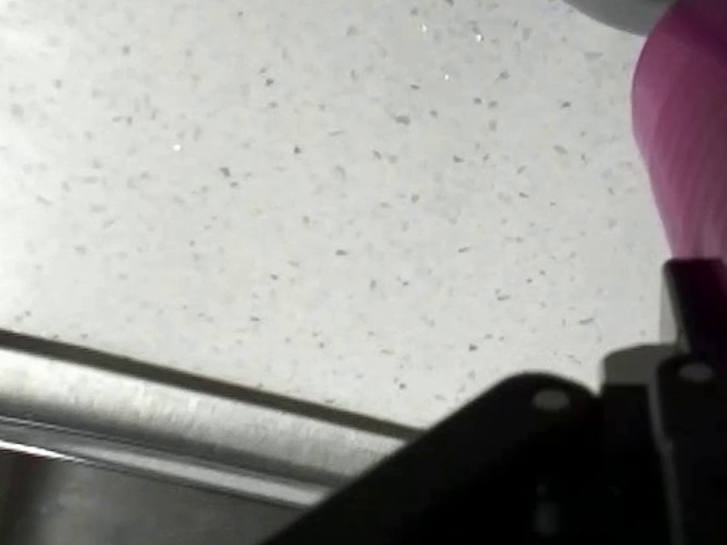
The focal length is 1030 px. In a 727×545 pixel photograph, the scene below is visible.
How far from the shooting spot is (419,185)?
0.30m

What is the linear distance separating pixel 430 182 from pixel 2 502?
19.2 centimetres

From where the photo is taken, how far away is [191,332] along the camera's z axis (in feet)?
1.08

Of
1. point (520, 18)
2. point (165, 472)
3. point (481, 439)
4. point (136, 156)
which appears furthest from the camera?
point (165, 472)

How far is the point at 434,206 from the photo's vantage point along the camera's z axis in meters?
0.30

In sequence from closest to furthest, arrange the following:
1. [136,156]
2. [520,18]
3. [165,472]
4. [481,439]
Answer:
[481,439], [520,18], [136,156], [165,472]

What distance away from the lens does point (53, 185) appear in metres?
0.30

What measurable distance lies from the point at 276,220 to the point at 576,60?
0.320ft

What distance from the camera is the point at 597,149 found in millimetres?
286

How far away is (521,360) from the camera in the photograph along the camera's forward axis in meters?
0.33

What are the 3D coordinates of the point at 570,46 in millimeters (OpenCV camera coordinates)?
(56, -61, 270)

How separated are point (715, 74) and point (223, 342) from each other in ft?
0.66

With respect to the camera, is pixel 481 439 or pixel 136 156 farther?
pixel 136 156

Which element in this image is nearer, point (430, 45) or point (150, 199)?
point (430, 45)

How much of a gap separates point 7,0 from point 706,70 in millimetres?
184

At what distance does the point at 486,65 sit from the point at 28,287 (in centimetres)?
15.1

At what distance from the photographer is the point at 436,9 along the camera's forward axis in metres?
0.27

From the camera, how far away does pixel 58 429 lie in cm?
35.0

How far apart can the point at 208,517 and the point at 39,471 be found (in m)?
0.06

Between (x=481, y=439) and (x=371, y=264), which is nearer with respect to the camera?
(x=481, y=439)

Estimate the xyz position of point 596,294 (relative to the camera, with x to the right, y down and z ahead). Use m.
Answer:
(0.072, 0.007, 0.314)

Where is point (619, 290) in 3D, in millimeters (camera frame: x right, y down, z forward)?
(80, 6, 312)

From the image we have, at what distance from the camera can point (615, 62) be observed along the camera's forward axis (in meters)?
0.27
